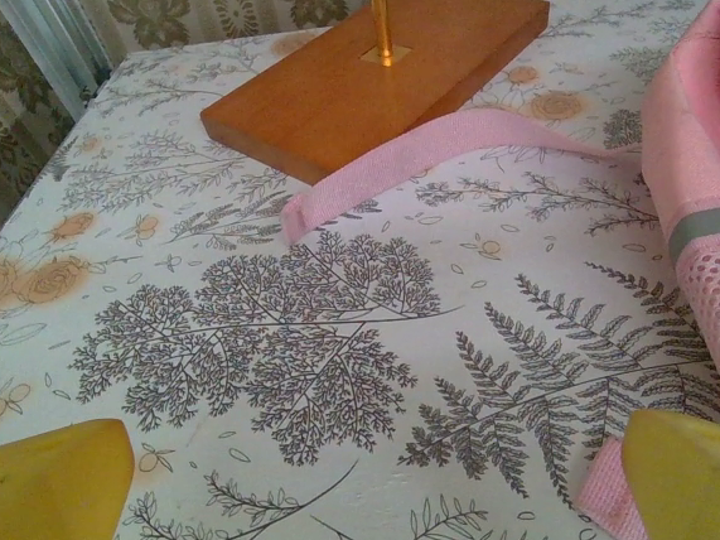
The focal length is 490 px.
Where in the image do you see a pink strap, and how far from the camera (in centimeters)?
(425,153), 25.0 centimeters

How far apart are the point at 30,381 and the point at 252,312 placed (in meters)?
0.095

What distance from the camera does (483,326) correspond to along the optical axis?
19.0cm

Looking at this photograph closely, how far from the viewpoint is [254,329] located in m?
0.205

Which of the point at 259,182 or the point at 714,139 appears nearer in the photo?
the point at 714,139

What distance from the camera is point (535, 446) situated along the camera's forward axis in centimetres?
15.8

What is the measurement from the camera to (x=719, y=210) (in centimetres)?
14.8

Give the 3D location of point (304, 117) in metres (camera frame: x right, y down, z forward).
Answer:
(-0.031, -0.085, 0.275)

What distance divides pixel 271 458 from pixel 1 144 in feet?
1.139

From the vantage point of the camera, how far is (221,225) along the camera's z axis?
0.823 ft

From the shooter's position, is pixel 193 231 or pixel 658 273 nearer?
pixel 658 273

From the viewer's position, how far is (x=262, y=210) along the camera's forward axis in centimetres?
25.4

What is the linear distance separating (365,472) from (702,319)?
0.371ft

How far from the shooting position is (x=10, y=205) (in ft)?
1.209

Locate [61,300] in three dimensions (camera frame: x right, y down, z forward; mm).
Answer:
(-141, 15, 233)

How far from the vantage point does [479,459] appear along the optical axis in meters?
0.158

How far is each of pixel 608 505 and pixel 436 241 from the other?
12.0cm
